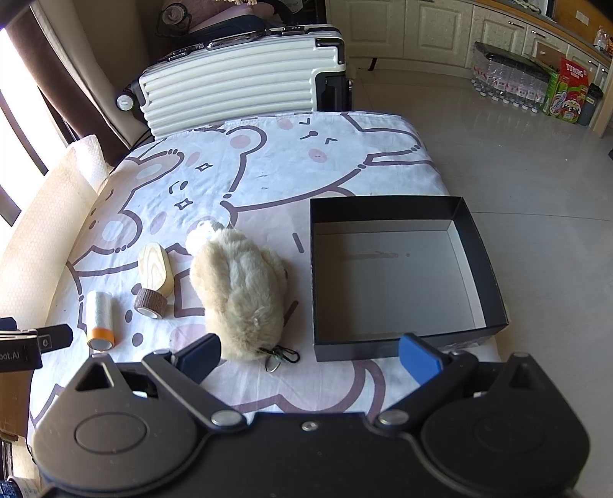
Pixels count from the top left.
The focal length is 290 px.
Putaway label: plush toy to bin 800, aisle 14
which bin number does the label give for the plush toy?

The label says bin 800.

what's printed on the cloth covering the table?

It has outlined cartoon characters with pink cheeks on a pale background.

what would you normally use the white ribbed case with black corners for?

It's used for carrying clothes and belongings when travelling.

Work out how far the open black cardboard box @ (408, 281) is from the camera's viewpoint. Measure in cm. Return JSON.

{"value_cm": 34}

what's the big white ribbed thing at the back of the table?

a hard-shell suitcase

